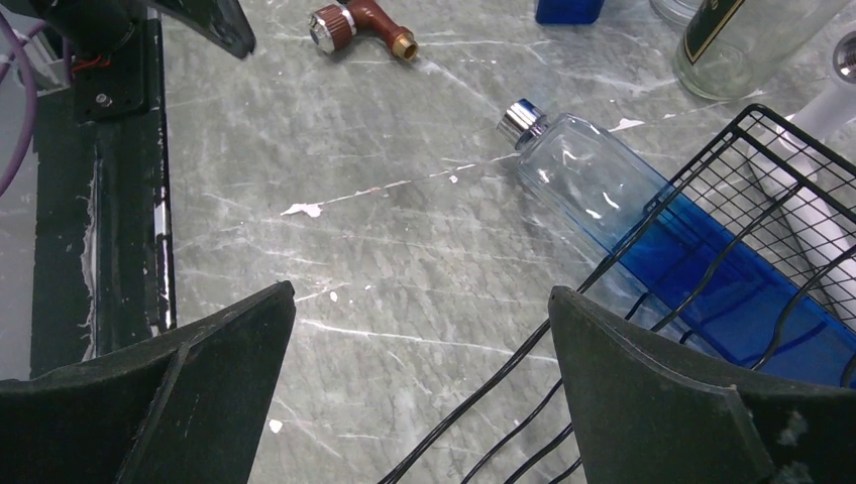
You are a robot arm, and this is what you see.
The silver cap at (521,125) — how wide is it in reality?
=> 3.1 cm
